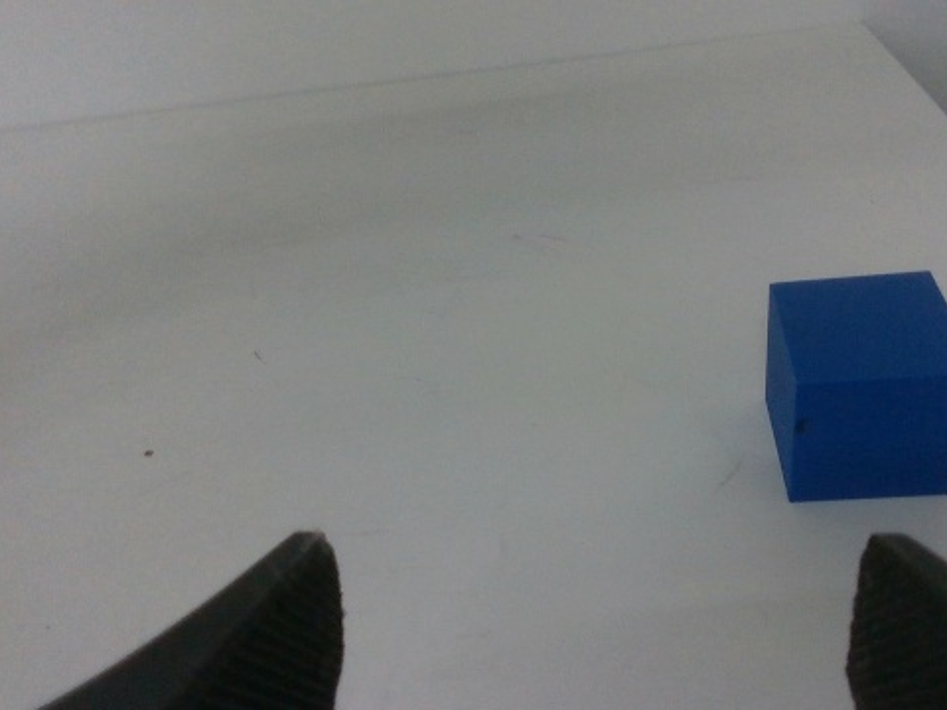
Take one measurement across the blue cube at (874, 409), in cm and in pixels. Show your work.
True span ≈ 7.0 cm
Edges: (867, 276), (879, 497)
Span in the image = √((879 − 867)² + (497 − 276)²) = 221 px
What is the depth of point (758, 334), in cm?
35.5
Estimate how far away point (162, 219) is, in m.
0.491
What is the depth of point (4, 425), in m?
0.365
